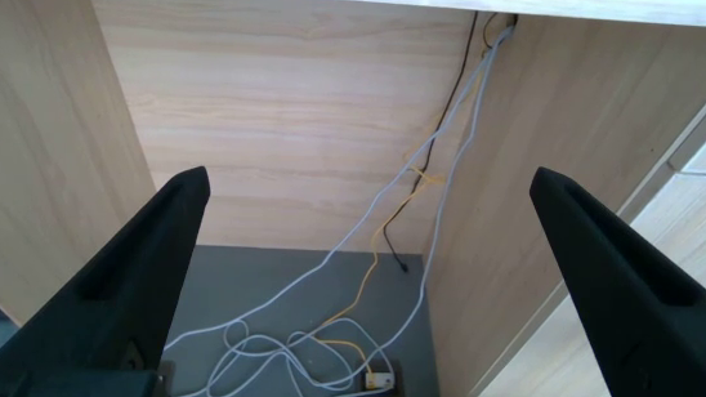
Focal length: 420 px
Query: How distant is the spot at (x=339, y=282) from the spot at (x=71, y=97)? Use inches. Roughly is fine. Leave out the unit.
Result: 31
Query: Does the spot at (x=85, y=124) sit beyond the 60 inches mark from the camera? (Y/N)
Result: N
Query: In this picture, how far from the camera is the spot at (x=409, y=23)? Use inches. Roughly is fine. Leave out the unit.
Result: 32
